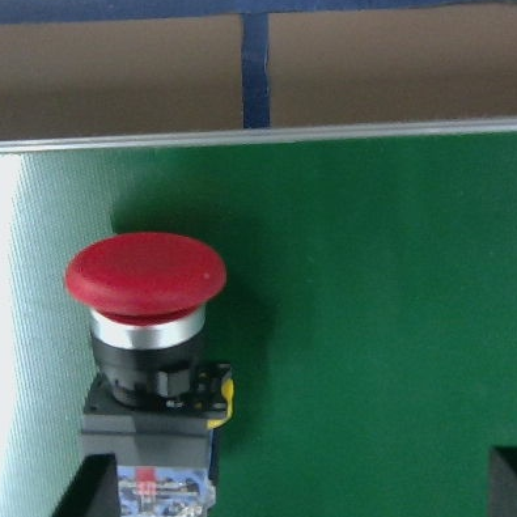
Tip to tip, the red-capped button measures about 3.9 cm.
